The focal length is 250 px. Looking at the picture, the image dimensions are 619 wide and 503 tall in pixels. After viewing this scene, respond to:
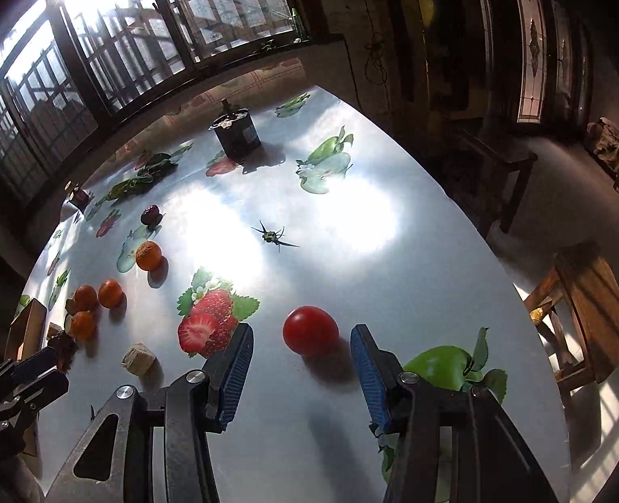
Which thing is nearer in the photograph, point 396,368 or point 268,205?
point 396,368

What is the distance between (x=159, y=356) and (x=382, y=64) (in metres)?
1.483

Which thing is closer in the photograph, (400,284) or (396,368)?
(396,368)

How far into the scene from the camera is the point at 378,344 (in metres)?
0.135

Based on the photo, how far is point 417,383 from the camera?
0.229 feet

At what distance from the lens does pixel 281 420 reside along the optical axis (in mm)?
120

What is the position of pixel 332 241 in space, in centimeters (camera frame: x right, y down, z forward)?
(1.8, -0.8, 19.4)

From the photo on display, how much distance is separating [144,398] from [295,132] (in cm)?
37.0

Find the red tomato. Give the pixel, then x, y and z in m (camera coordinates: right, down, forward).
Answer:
[310, 330], at (0.001, 0.042, 0.128)

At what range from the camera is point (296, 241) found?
206mm

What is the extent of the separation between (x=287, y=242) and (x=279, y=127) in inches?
10.50

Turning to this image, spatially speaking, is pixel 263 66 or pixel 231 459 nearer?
pixel 231 459

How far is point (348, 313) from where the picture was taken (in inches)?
6.07

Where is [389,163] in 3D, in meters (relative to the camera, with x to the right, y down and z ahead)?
(0.066, -0.073, 0.191)

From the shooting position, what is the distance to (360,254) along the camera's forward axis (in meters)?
0.176

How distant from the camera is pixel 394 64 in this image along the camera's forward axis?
0.972 m

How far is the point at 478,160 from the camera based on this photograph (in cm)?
81.0

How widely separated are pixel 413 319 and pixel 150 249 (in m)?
0.246
